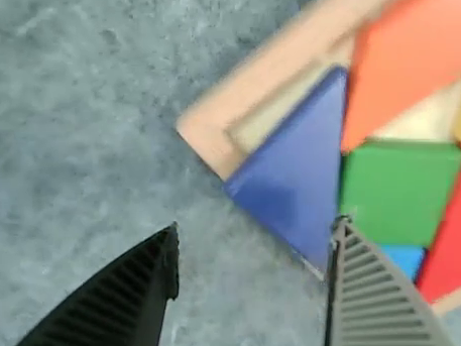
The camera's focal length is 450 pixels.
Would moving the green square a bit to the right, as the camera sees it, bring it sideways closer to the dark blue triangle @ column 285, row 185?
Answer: no
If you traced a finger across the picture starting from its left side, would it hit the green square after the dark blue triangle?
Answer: yes
